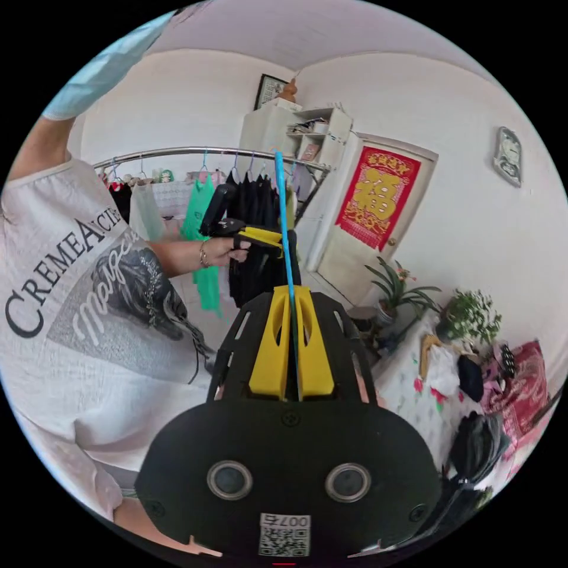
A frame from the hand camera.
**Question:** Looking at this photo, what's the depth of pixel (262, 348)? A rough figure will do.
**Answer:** 74mm

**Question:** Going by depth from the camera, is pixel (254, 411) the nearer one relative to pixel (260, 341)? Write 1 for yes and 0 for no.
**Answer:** 1

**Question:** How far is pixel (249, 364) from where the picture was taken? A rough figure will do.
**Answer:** 68mm

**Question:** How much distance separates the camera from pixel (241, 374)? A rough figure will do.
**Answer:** 63mm

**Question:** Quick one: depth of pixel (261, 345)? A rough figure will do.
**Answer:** 76mm

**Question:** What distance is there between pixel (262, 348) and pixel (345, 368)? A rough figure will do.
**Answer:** 38mm

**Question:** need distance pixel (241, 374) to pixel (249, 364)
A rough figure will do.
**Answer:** 6mm

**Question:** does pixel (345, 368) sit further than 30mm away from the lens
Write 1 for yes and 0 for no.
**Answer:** 1

